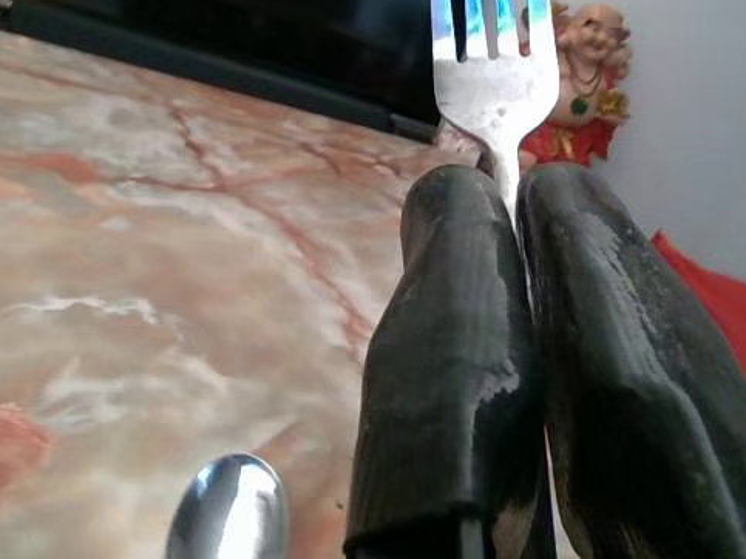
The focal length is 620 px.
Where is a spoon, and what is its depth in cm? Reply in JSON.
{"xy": [229, 525], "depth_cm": 21.5}
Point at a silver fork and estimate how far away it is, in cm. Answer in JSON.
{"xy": [498, 99], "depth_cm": 11.2}
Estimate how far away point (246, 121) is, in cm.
73.1
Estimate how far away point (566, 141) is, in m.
1.484
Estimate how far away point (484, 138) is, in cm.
10.8
